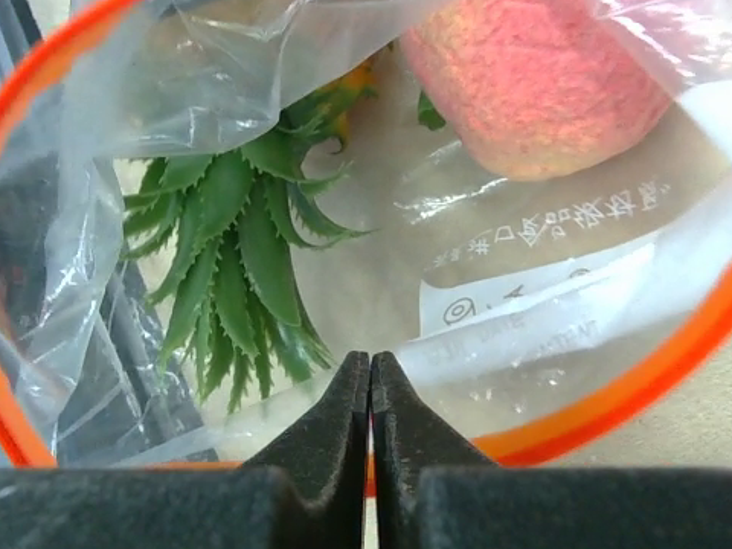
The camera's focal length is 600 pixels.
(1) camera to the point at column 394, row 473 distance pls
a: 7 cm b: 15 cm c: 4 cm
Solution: a
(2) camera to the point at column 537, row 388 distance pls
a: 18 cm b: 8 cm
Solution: a
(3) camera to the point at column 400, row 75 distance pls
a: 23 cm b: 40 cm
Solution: a
